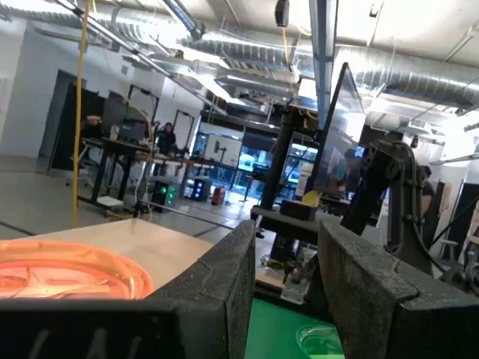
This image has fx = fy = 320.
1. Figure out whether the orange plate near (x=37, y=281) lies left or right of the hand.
Left, I think.
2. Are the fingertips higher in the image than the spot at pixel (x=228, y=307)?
Yes.
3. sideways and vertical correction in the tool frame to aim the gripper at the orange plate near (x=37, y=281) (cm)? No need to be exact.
Move the gripper 19cm left and 11cm down.
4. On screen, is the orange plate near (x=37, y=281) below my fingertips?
Yes.
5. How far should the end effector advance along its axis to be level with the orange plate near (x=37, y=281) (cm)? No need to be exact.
About 12cm.
